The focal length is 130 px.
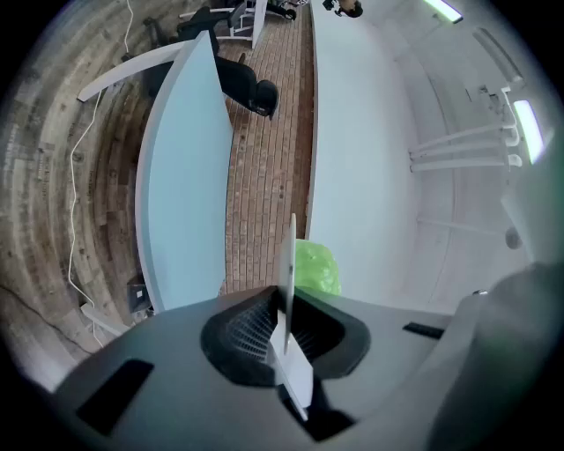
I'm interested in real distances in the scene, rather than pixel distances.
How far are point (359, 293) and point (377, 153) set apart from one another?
146.5cm

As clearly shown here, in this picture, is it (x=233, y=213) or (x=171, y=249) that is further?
(x=233, y=213)

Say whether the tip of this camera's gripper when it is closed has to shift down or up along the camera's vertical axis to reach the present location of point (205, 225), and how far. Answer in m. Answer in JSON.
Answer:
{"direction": "up", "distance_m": 0.040}

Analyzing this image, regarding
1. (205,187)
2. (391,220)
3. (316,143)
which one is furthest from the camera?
(391,220)

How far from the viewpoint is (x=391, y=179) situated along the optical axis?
3.650ft

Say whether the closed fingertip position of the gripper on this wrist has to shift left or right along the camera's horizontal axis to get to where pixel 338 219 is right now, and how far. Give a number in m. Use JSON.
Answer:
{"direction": "right", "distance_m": 0.463}

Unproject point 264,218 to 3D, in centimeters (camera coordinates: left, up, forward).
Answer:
(13.5, 3.5, 105.9)

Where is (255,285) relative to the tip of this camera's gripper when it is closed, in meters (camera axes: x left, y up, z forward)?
(0.246, -0.511, 1.005)

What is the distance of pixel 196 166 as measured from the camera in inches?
17.27

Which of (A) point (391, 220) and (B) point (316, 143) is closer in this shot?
(B) point (316, 143)

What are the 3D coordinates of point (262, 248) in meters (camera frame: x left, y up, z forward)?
(0.162, -0.214, 1.086)

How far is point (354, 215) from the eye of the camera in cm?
106.7

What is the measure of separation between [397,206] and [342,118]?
3.523 feet

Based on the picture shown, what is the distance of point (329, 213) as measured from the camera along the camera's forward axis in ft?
3.337

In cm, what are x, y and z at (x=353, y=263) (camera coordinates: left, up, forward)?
(-68.5, -38.7, 114.2)

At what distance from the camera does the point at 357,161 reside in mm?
1006

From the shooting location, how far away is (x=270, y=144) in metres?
0.984

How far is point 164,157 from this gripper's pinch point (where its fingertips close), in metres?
0.388

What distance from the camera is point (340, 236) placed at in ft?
3.499

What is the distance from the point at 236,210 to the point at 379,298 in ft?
6.357

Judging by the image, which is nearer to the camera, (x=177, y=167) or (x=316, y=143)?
(x=177, y=167)

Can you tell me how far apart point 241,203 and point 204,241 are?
0.494 metres

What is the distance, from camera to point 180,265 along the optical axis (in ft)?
1.184

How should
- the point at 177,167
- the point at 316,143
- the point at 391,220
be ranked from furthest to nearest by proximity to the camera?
the point at 391,220 → the point at 316,143 → the point at 177,167

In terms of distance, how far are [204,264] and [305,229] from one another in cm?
82.2

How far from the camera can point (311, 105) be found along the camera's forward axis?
0.988 meters

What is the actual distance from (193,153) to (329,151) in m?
0.942
